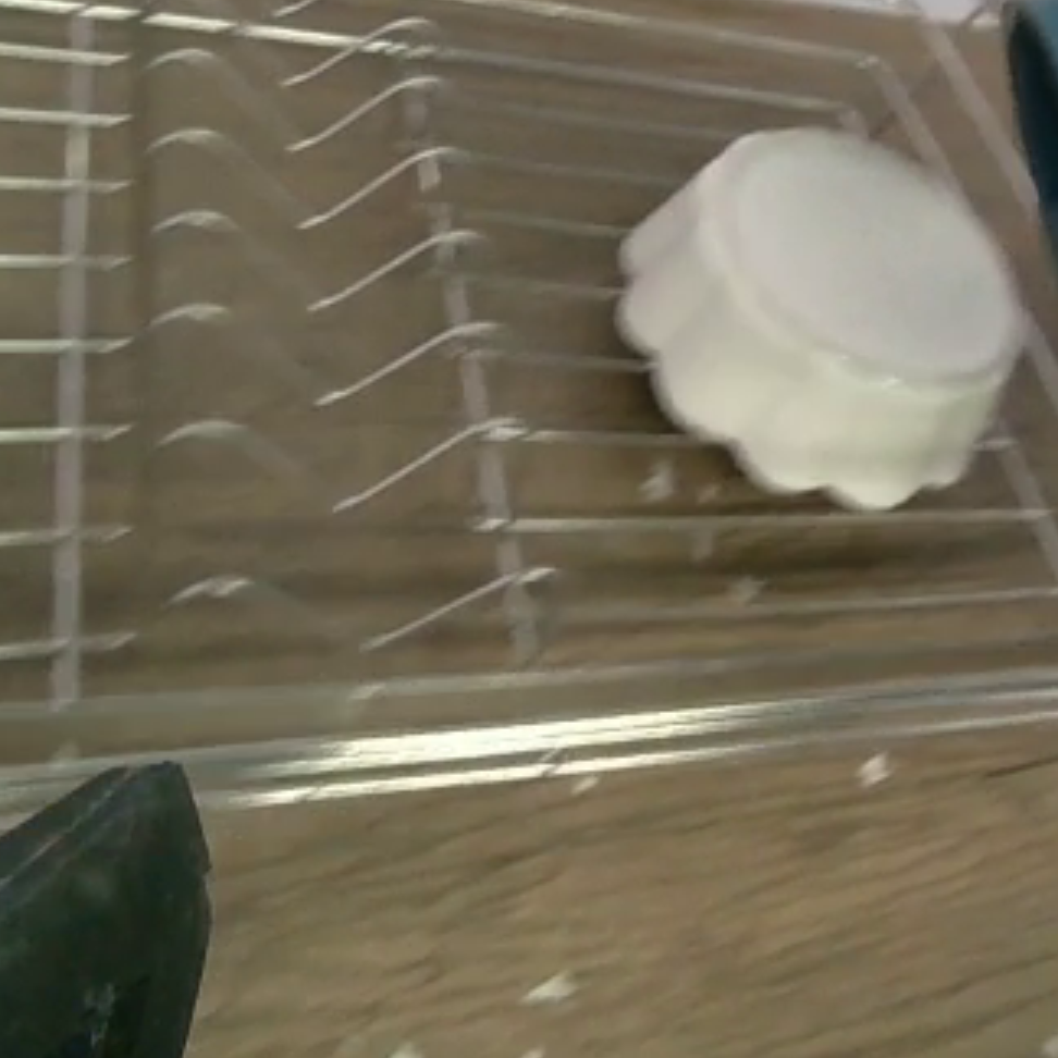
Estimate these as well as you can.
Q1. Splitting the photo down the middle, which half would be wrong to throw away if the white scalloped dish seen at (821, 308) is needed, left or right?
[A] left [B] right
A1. [B]

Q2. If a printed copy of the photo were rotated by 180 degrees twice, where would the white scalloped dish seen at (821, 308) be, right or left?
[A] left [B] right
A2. [B]

